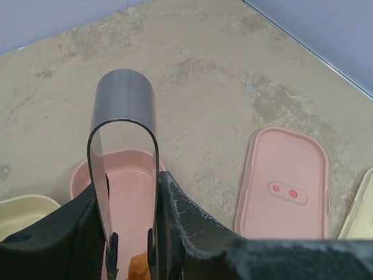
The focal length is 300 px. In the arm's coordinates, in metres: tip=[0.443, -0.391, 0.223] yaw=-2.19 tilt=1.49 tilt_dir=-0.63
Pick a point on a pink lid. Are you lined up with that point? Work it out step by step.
Pink lid: at (281, 183)
Where the gripper would land if lowered straight down: (129, 268)
Gap right in the image ≈ 0.183 m
Gap up in the image ≈ 0.096 m
Image right, in the arm's axes = (cos(yaw), sin(yaw)) = (cos(-2.19), sin(-2.19)) = (-0.580, -0.814)
Image up, in the arm's axes = (-sin(yaw), cos(yaw)) = (0.814, -0.580)
Move = gap right * image right + gap up * image up = 0.183 * (-0.580, -0.814) + 0.096 * (0.814, -0.580) = (-0.028, -0.205) m
Goal = tip + move = (0.443, -0.391) + (-0.028, -0.205) = (0.415, -0.596) m
Length of the move = sqrt((-0.028)^2 + (-0.205)^2) = 0.207 m
Lined up (within 0.02 m)? 0.207 >= 0.02, so no
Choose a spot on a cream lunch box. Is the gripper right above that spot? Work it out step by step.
Cream lunch box: at (8, 212)
Where the gripper would land if lowered straight down: (129, 268)
Gap right in the image ≈ -0.124 m
Gap up in the image ≈ 0.045 m
Image right, in the arm's axes = (cos(yaw), sin(yaw)) = (cos(-2.19), sin(-2.19)) = (-0.580, -0.814)
Image up, in the arm's axes = (-sin(yaw), cos(yaw)) = (0.814, -0.580)
Move = gap right * image right + gap up * image up = -0.124 * (-0.580, -0.814) + 0.045 * (0.814, -0.580) = (0.109, 0.075) m
Goal = tip + move = (0.443, -0.391) + (0.109, 0.075) = (0.552, -0.316) m
Length of the move = sqrt(0.109^2 + 0.075^2) = 0.132 m
Lined up (within 0.02 m)? 0.132 >= 0.02, so no
